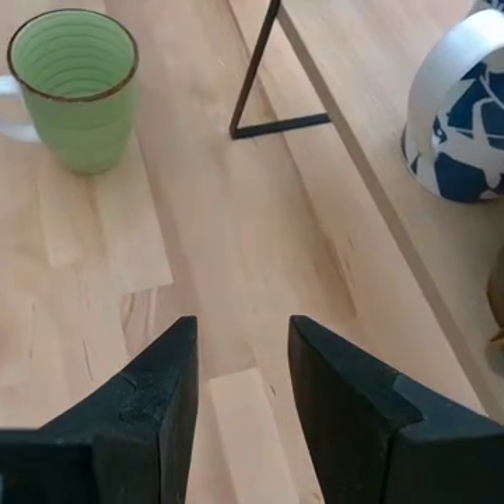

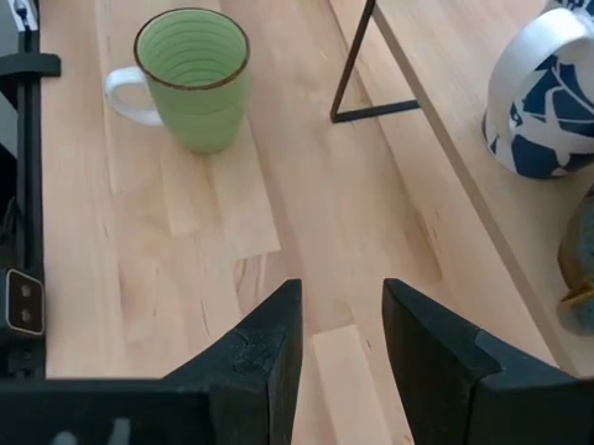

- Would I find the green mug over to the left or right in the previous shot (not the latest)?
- Left
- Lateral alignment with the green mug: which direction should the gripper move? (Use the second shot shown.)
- Left
